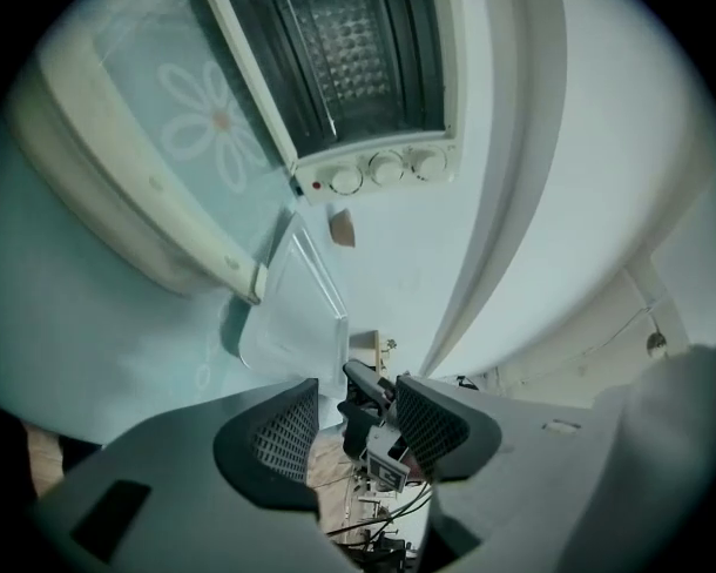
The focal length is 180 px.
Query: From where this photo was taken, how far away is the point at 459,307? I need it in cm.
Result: 124.0 cm
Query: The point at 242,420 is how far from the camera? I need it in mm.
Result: 51 mm
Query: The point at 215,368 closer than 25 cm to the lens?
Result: yes
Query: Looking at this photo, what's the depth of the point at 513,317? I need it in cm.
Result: 111.6 cm
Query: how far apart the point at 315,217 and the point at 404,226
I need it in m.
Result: 0.470 m
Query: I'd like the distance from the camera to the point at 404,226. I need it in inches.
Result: 28.1 in
